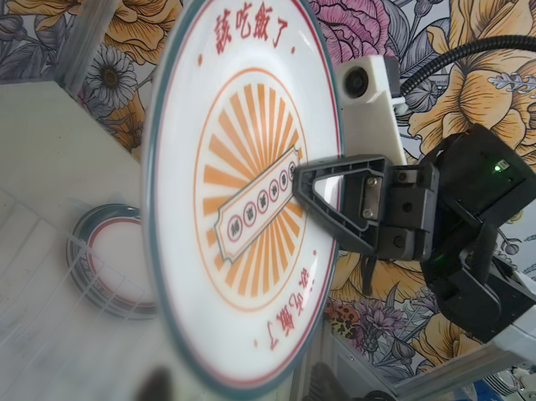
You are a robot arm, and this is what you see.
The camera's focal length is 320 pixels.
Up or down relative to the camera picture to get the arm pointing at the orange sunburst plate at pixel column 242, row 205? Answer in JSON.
{"answer": "up"}
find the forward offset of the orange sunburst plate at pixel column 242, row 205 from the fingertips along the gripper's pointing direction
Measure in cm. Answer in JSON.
{"answer_cm": 6}
